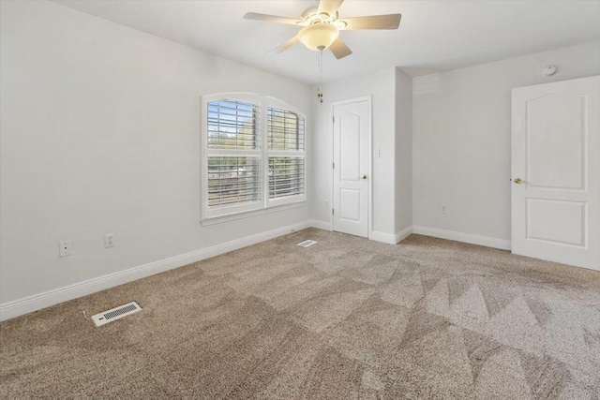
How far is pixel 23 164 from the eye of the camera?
2.25 metres

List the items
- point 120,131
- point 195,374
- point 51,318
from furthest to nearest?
point 120,131 > point 51,318 > point 195,374

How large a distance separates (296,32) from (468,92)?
2697 millimetres

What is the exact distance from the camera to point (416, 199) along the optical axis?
4.66 m

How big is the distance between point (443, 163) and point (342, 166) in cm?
154

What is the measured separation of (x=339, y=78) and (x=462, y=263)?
3.18 metres

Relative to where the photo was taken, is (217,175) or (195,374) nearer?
(195,374)

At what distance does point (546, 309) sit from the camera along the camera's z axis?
7.50ft

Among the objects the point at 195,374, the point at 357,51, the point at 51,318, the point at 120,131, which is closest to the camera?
the point at 195,374

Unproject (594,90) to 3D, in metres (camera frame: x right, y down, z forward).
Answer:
(3.19, -1.19, 3.07)

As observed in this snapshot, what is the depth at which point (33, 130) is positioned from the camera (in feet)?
7.47

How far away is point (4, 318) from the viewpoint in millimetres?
2184

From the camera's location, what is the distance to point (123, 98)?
2.76 metres

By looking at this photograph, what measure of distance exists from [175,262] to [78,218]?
3.47 ft

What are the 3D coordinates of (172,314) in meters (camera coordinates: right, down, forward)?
(-1.02, 0.91, 2.27)

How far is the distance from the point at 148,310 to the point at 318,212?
3248 mm

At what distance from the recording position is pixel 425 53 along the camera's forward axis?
11.5ft

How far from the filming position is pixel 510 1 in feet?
7.83

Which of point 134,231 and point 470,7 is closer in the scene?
point 470,7

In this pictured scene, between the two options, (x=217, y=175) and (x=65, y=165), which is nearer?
(x=65, y=165)

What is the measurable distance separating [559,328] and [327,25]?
2.77 metres

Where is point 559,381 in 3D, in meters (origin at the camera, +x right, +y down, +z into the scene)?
(1.40, 0.98, 1.53)

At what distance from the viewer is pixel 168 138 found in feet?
10.3
